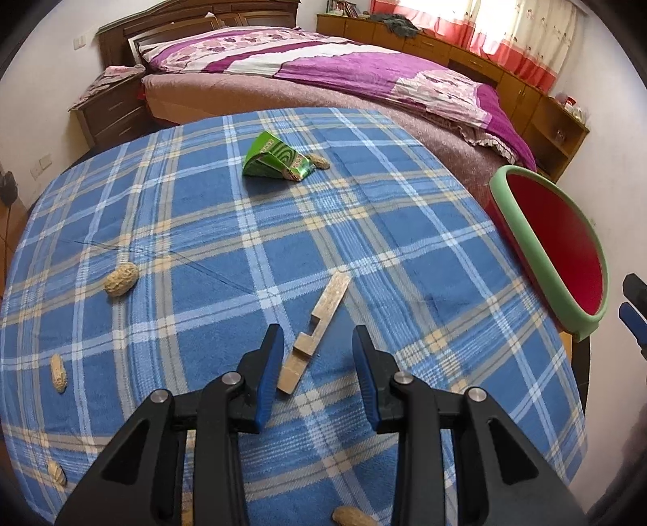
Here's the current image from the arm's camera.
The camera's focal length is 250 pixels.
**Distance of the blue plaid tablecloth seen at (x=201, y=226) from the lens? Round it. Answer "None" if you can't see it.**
Estimated at 0.17 m.

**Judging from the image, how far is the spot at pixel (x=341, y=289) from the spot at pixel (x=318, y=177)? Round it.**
0.12 m

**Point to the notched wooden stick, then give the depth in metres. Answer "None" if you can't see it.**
(x=319, y=330), 0.13 m

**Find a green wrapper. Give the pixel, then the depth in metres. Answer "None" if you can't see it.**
(x=277, y=160), 0.19 m

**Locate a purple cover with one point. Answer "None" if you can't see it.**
(x=323, y=73)

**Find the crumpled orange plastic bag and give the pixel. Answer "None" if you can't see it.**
None

